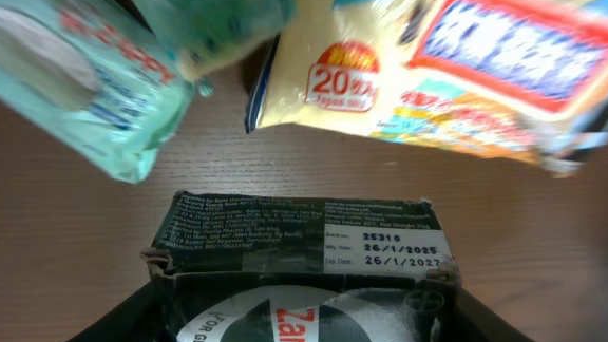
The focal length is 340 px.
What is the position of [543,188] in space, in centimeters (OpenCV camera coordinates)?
(17.9, 1.3, 26.0)

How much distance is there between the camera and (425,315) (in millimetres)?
68

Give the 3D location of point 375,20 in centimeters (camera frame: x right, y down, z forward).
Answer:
(3.0, -6.4, 14.4)

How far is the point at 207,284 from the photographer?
0.064 m

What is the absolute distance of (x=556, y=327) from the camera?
357 millimetres

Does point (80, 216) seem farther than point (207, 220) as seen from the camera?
Yes

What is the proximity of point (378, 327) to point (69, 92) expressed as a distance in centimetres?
14.0

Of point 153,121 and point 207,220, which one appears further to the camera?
point 153,121

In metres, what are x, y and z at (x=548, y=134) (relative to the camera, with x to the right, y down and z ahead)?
(0.130, -0.019, 0.184)

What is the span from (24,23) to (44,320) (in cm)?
19.4

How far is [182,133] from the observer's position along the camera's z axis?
0.183 meters

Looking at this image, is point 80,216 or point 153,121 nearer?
point 153,121

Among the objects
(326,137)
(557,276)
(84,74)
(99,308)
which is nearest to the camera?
(84,74)

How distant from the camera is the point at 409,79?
0.166 m

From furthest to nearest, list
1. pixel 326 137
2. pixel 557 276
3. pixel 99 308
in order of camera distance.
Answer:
1. pixel 557 276
2. pixel 99 308
3. pixel 326 137

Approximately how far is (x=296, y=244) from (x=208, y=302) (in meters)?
0.020

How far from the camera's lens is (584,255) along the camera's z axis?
1.019ft

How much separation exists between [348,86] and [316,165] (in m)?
0.060

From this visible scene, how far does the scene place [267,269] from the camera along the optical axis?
0.207 ft

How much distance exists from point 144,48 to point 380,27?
0.324ft

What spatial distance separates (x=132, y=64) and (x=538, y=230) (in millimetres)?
312

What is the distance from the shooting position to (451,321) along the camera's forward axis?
0.071 m

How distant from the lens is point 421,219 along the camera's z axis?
0.075 meters
